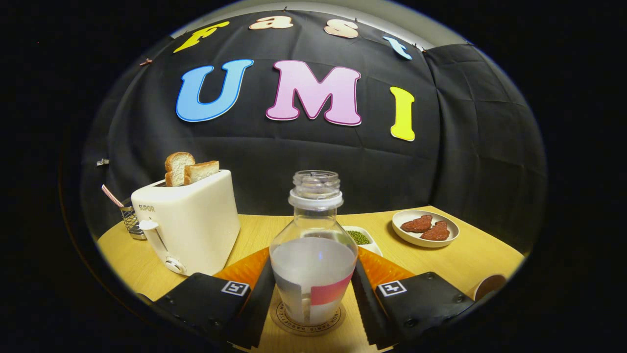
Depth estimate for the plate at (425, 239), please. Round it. Roughly 28 cm
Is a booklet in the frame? No
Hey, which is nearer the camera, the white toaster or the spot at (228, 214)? The white toaster
